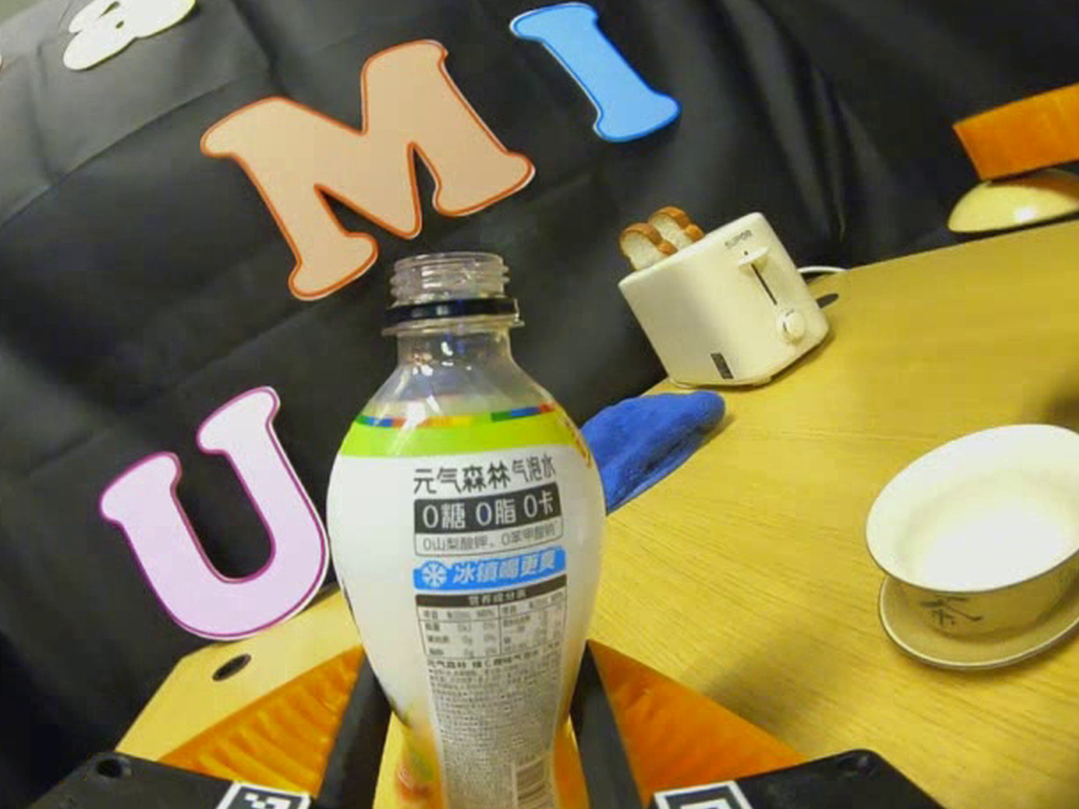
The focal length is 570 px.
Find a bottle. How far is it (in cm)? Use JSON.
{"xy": [463, 489], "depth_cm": 9.2}
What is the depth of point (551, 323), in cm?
68.8
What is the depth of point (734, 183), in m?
0.72
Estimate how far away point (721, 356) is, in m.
0.51
